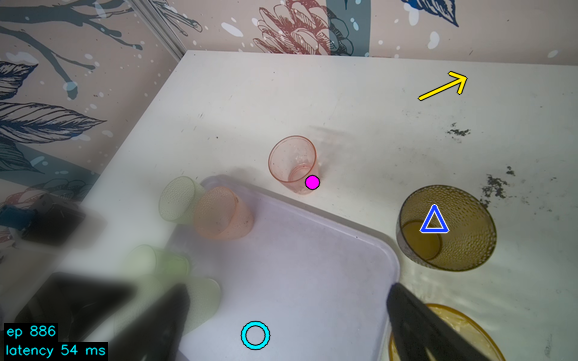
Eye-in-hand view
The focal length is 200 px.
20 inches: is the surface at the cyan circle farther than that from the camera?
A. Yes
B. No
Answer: B
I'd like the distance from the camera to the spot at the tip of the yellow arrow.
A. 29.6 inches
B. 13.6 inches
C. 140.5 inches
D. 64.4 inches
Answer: B
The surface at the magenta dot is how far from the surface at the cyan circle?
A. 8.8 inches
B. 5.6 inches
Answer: A
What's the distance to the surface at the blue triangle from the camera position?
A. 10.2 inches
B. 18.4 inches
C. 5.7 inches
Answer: A
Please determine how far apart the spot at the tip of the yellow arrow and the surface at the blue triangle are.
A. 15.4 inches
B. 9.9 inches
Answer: B
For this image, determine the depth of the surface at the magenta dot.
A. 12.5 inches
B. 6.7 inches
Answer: A
